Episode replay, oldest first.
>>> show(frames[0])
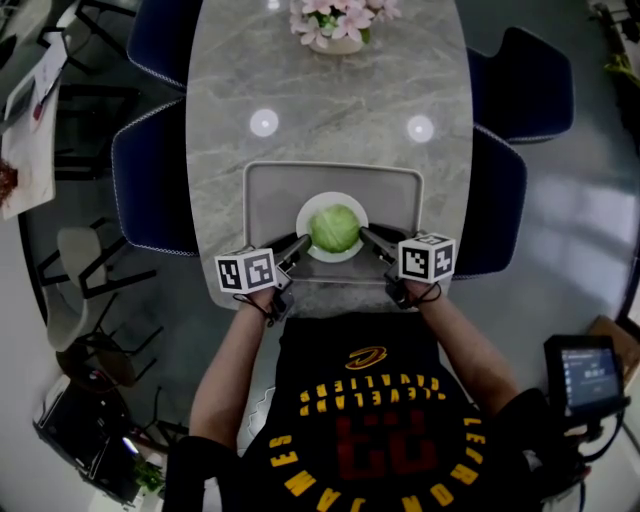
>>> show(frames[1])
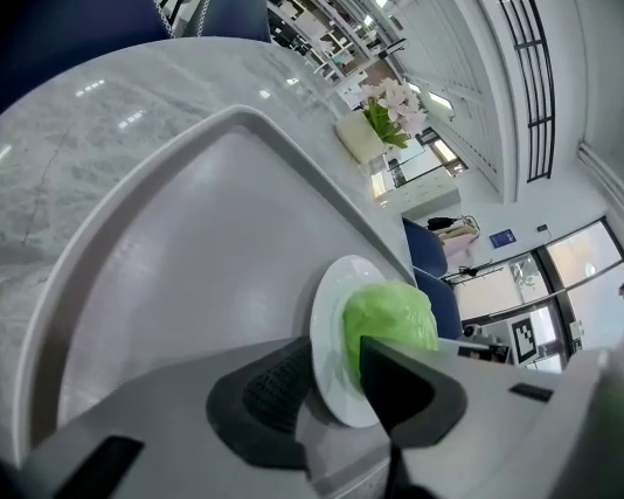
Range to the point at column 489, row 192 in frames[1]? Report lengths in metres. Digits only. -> 2.589
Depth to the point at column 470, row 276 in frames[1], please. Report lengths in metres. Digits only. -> 2.350
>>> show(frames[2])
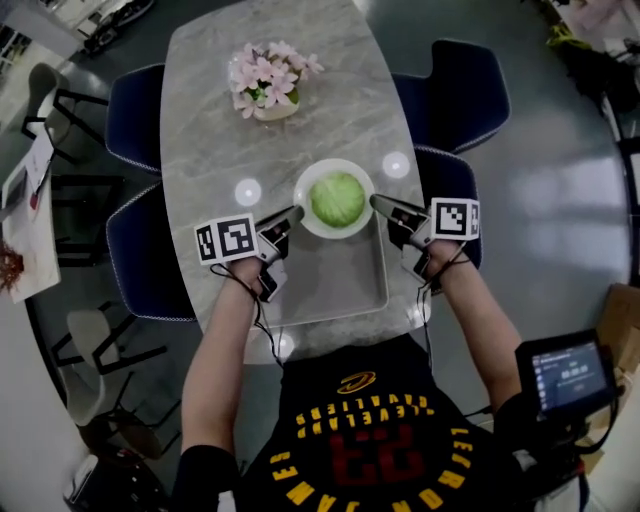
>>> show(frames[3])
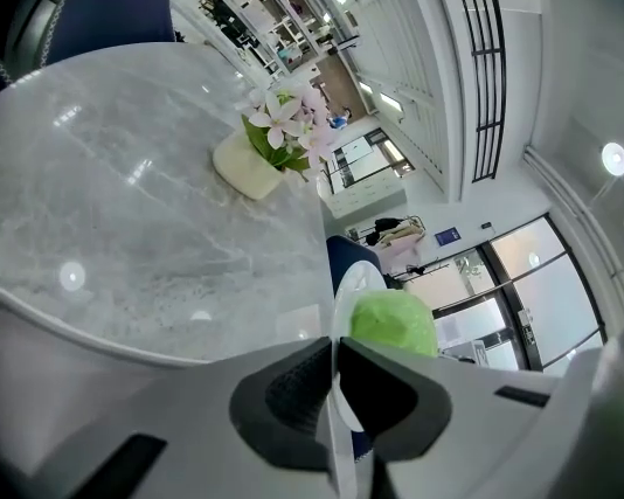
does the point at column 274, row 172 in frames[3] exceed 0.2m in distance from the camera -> yes
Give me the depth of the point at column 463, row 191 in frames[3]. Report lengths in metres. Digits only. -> 2.668
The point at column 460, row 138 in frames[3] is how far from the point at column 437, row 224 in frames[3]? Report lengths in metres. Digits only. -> 1.711
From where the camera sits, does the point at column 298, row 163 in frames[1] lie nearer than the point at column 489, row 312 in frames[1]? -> yes
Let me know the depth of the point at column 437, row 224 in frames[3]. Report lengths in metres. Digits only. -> 3.031
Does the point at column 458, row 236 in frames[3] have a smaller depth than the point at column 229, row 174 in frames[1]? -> no
